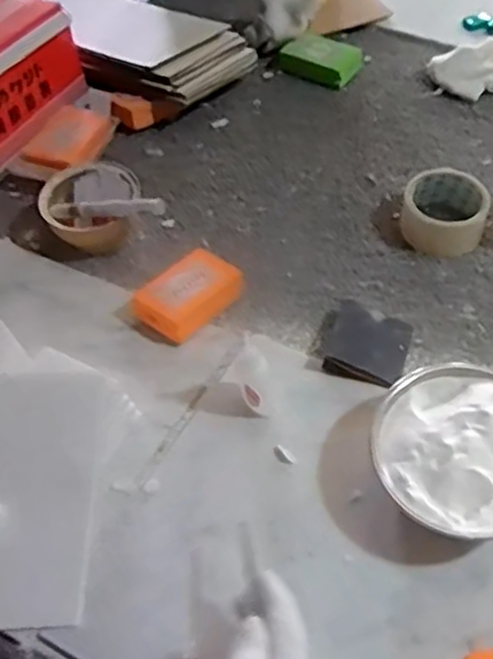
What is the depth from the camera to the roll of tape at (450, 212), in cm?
75.4
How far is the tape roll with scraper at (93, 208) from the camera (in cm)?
72.1
